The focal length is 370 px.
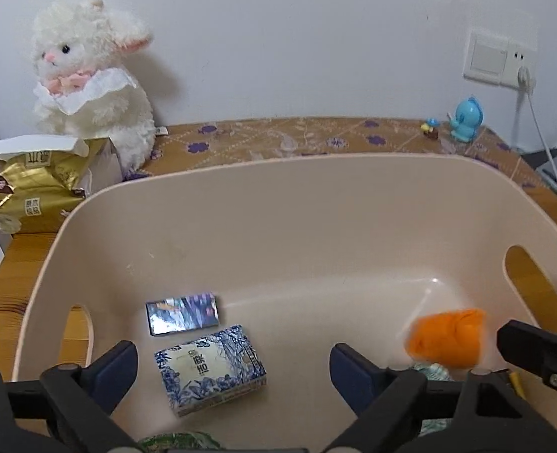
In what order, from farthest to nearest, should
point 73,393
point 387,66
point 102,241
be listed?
point 387,66
point 102,241
point 73,393

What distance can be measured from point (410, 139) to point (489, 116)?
0.759ft

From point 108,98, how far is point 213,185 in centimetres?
23.9

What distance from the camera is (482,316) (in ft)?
0.742

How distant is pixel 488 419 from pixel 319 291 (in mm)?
234

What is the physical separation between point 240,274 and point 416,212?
14.3cm

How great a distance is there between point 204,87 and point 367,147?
0.247m

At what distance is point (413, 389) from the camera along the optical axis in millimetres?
87

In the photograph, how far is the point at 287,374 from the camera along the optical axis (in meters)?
0.246

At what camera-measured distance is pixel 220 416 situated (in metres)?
0.218

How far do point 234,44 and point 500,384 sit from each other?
51.3 centimetres

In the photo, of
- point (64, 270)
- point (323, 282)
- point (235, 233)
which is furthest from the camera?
point (323, 282)

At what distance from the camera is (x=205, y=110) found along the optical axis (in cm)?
53.9

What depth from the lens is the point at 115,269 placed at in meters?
0.233

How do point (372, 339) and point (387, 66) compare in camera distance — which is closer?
point (372, 339)

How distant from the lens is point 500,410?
7.5 centimetres

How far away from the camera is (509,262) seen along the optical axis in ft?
1.128

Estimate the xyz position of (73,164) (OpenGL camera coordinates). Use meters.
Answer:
(-0.205, 0.067, -0.336)

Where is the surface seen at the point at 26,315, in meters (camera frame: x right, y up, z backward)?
(-0.109, -0.038, -0.133)

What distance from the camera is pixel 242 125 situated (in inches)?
21.40

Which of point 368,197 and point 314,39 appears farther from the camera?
point 314,39

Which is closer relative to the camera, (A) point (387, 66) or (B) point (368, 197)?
(B) point (368, 197)

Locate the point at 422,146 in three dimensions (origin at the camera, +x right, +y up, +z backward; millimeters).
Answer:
(215, 121, -521)
